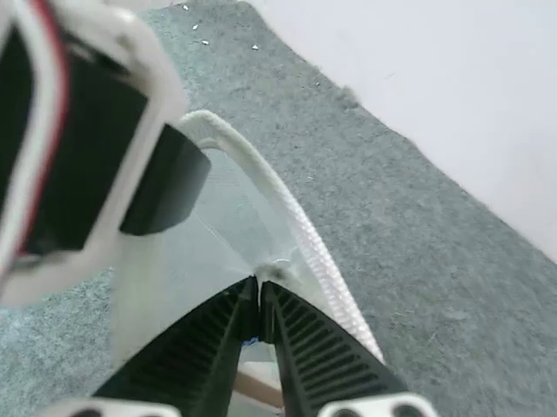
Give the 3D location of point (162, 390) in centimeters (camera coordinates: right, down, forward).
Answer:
(-2.5, 3.7, 8.0)

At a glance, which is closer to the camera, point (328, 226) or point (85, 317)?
point (85, 317)

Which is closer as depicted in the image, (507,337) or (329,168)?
(507,337)

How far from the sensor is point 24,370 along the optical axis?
0.778 feet

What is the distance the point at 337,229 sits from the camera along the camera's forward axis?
13.58 inches

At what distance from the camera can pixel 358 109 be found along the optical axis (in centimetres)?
45.6

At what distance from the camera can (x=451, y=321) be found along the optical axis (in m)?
0.312

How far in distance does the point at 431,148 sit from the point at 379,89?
0.302 feet

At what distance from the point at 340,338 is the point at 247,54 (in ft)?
1.469

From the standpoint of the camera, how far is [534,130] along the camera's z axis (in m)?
0.354

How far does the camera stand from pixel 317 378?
0.285 ft

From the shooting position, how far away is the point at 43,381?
236mm

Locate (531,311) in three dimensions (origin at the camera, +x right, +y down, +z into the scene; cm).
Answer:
(20.6, 8.7, 33.3)

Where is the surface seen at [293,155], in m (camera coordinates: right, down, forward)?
(0.007, -0.053, 0.392)

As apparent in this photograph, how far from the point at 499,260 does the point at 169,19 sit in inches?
18.35

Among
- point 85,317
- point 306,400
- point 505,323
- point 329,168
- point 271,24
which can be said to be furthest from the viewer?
point 271,24

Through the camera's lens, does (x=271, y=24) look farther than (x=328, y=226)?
Yes

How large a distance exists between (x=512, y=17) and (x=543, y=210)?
17.8cm

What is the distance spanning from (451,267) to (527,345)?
8.1cm

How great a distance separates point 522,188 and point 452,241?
0.094 meters

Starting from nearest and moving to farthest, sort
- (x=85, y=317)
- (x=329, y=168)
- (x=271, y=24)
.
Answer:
(x=85, y=317) < (x=329, y=168) < (x=271, y=24)

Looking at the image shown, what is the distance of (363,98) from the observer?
0.477 metres

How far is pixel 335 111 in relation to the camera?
0.447 m
